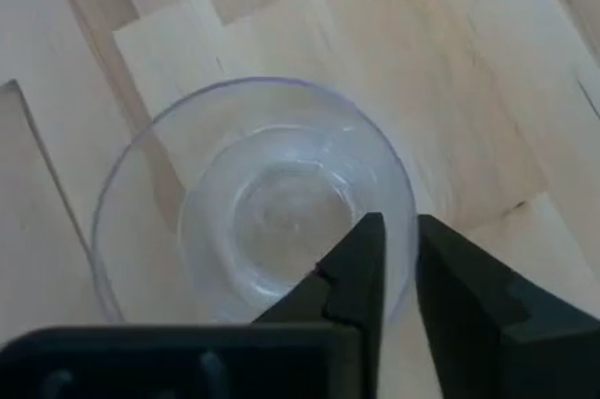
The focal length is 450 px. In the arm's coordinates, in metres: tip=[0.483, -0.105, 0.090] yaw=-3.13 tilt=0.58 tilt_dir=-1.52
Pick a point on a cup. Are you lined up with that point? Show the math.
Cup: at (257, 212)
Going straight down, the gripper lands at: (389, 243)
Error right in the image ~ -0.053 m
Error up in the image ~ 0.013 m
Image right, in the arm's axes = (cos(yaw), sin(yaw)) = (cos(-3.13), sin(-3.13)) = (-1.000, -0.012)
Image up, in the arm's axes = (-sin(yaw), cos(yaw)) = (0.012, -1.000)
Move = error right * image right + error up * image up = -0.053 * (-1.000, -0.012) + 0.013 * (0.012, -1.000) = (0.053, -0.012) m
New position = tip + move = (0.483, -0.105) + (0.053, -0.012) = (0.536, -0.117) m
Distance to move = sqrt(0.053**2 + (-0.012)**2) = 0.054 m
Lined up (within 0.02 m)? 0.054 >= 0.02, so no
